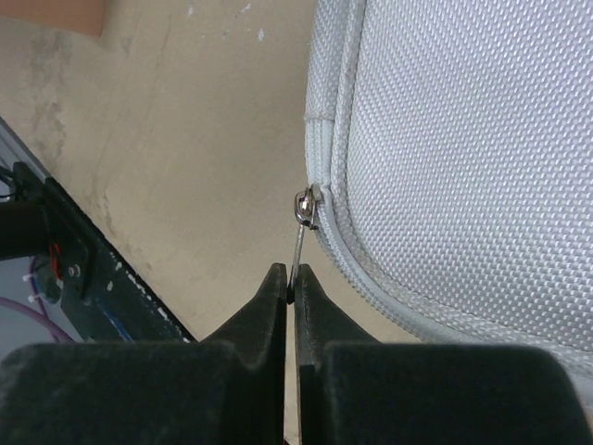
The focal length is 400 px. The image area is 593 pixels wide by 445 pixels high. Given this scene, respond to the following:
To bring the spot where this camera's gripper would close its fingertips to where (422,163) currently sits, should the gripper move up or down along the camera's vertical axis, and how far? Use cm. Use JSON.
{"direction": "up", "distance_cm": 3.5}

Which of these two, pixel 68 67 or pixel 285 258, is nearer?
pixel 285 258

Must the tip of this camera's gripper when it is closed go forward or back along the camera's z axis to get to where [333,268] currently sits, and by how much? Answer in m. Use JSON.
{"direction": "forward", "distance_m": 0.085}

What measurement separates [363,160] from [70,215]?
40.1 cm

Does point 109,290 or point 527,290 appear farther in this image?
point 109,290

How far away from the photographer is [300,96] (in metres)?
0.233

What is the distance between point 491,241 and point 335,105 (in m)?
0.058

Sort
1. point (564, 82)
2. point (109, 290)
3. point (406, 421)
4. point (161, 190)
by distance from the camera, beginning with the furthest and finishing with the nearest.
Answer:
point (109, 290)
point (161, 190)
point (564, 82)
point (406, 421)

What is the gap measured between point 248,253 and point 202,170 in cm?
7.2

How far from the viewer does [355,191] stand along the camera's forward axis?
0.121 m

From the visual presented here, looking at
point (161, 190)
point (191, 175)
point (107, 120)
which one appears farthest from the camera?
point (107, 120)

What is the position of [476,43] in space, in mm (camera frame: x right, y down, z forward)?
(50, -50, 111)

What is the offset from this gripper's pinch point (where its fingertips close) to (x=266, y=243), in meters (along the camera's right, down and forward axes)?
(-0.018, -0.004, 0.115)

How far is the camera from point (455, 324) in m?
0.111

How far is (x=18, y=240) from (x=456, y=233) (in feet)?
1.495

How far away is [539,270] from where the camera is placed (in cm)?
10.2

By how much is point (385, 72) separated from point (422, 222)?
1.79 inches

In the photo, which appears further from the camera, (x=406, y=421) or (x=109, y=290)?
(x=109, y=290)

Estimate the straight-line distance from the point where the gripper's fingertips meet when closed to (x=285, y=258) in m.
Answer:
0.106

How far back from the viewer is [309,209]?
116mm

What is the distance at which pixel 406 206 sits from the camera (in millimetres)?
119

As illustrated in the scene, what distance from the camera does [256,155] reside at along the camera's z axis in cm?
26.0

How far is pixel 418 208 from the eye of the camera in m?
0.119

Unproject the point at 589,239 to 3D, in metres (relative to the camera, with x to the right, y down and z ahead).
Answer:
(0.072, 0.004, 0.097)

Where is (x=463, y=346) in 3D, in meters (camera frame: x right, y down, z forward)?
(0.014, 0.010, 0.033)

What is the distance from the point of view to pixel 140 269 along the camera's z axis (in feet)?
1.195

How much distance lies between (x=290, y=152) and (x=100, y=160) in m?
0.232
